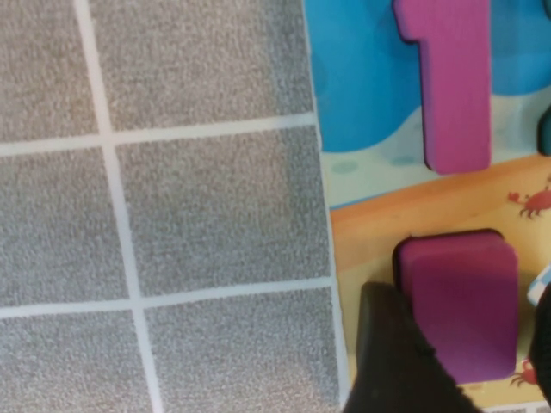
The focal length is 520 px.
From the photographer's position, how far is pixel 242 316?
0.421 feet

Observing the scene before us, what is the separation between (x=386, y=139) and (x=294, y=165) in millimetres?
21

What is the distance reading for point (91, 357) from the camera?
0.131 metres

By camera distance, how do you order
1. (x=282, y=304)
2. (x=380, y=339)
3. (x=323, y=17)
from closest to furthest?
(x=380, y=339)
(x=323, y=17)
(x=282, y=304)

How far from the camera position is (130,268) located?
12.5 cm

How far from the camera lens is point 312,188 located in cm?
12.0

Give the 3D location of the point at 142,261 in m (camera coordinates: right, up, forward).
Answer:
(-0.032, -0.012, 0.125)

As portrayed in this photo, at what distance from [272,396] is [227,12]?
92 millimetres

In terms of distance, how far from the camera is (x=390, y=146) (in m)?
0.112

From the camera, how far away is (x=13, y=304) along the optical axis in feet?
0.419

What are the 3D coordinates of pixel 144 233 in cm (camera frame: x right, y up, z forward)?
(-3.1, -0.5, 12.3)

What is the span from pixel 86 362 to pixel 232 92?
0.250 feet

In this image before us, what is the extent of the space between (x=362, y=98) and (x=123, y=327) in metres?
0.079

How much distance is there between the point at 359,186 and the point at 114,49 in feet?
0.198

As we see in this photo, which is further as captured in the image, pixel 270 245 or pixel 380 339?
pixel 270 245

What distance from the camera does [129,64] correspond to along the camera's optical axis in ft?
0.372

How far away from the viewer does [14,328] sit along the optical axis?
0.129 meters

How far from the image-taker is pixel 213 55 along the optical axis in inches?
4.45

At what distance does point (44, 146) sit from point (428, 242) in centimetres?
8.7

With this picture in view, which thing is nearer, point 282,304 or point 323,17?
point 323,17

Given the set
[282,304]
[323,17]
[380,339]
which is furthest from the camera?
[282,304]

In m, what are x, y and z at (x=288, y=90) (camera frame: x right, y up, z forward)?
(0.003, 0.027, 0.115)
